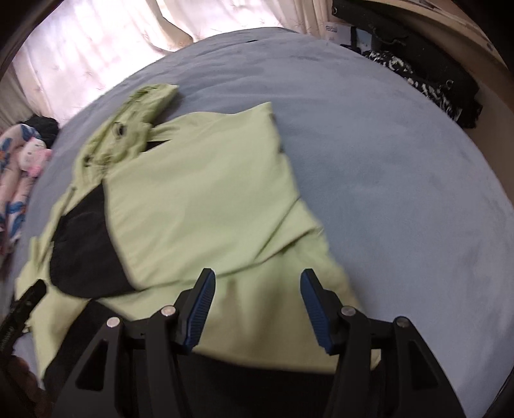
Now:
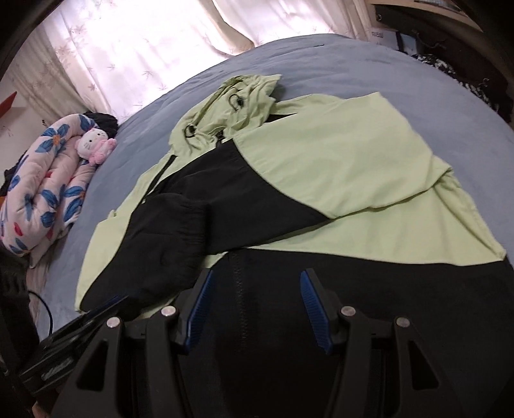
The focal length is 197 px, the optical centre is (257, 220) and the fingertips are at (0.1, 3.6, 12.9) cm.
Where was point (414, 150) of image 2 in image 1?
[263, 201]
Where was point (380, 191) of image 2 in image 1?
[195, 262]
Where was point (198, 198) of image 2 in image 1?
[74, 246]
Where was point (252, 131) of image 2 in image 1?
[121, 169]
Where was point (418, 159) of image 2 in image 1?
[263, 215]
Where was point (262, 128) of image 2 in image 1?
[128, 165]
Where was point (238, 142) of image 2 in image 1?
[108, 183]
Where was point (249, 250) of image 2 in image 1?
[96, 303]
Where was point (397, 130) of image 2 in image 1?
[253, 168]
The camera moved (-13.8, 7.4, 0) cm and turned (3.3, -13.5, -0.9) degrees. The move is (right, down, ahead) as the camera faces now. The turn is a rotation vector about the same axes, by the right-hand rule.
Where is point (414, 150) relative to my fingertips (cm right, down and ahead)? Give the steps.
Same point in image 1: (263, 201)
Lens distortion: too large to triangulate
Estimated depth ≈ 16.5 cm
Right of the camera ≈ 18.6 cm
Down from the camera ≈ -8.2 cm
Offset = (right, down, depth) - fingertips = (18.6, -8.2, 16.5) - (0.1, 3.6, 12.9) = (18.5, -11.8, 3.6) cm
Would the fingertips close on that exact spot? no
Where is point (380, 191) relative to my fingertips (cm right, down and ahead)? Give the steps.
Same point in image 1: (195, 262)
Lens distortion: too large to triangulate
Estimated depth ≈ 16.6 cm
Right of the camera ≈ 12.3 cm
Down from the camera ≈ -3.0 cm
Offset = (right, down, depth) - fingertips = (12.3, -3.0, 16.6) - (0.1, 3.6, 12.9) = (12.2, -6.6, 3.7) cm
Would the fingertips close on that exact spot? no
